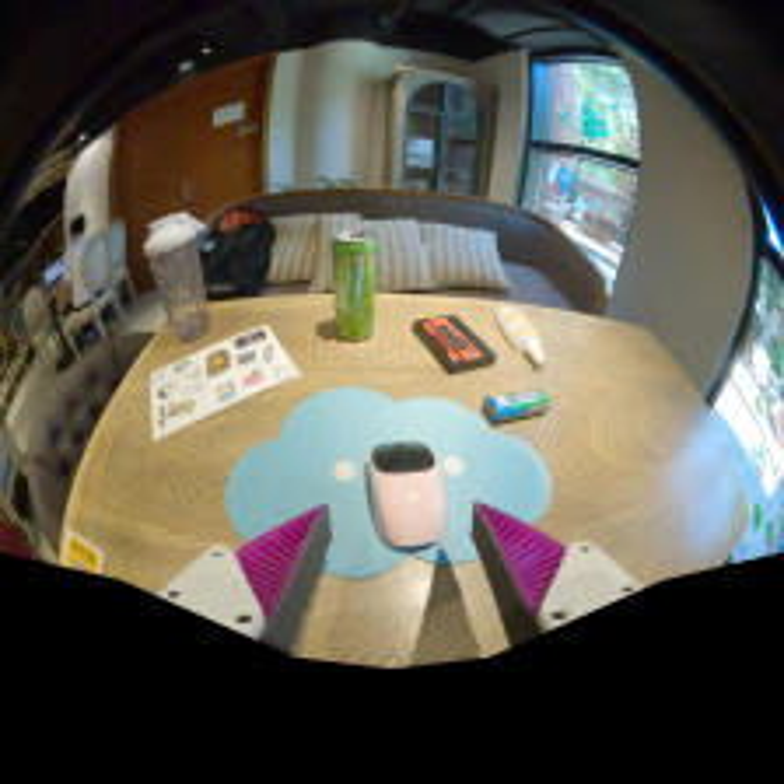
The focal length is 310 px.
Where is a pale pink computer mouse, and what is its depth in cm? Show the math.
Pixel: (407, 484)
Endpoints: (372, 495), (442, 495)
Span in pixels = 442 - 372 = 70 px
Actual span ≈ 5.7 cm
Depth = focal length * actual span / span in pixels = 310 * 5.7 / 70 = 25.2 cm
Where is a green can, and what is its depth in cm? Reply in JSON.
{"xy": [351, 253], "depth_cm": 35.3}
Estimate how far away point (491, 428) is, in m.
0.333
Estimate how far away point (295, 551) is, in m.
0.105
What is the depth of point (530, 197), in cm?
187.5
